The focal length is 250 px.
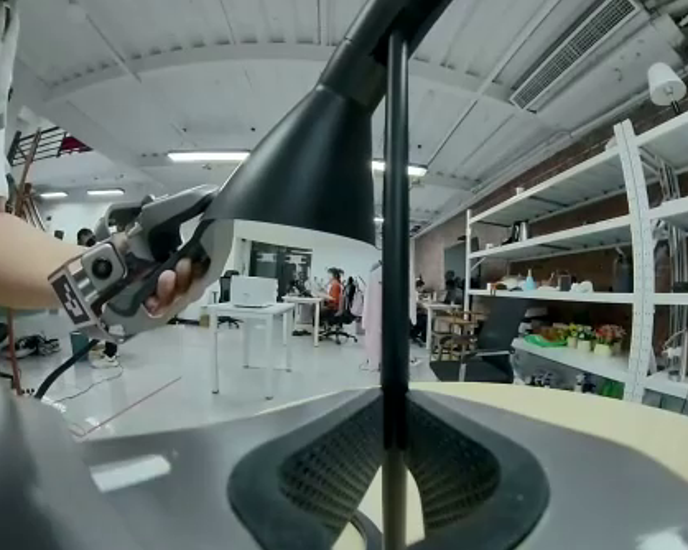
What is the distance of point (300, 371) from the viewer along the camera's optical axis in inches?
110.89

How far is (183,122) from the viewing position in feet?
8.99

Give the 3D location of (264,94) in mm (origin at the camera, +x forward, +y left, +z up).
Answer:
(2267, 894, 1846)

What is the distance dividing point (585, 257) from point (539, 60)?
5.523 feet

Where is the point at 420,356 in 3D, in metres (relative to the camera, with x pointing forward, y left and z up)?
(3.341, -1.067, -1.178)

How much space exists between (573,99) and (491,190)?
79.41 inches

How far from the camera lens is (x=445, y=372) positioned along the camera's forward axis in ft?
5.18

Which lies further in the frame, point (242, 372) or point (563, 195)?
point (242, 372)

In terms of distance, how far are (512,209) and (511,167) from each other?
997 millimetres

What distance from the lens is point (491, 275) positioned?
2927mm

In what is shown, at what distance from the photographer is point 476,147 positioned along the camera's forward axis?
8.853ft

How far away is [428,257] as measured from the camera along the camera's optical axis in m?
4.77

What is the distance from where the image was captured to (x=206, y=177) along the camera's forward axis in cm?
432.6

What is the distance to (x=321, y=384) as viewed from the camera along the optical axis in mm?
2464

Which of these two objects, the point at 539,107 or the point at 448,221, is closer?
the point at 539,107

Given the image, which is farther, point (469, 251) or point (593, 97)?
point (469, 251)

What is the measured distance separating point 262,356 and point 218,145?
302.7 centimetres

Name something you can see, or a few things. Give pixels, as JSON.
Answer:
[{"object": "pole", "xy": [392, 267]}]
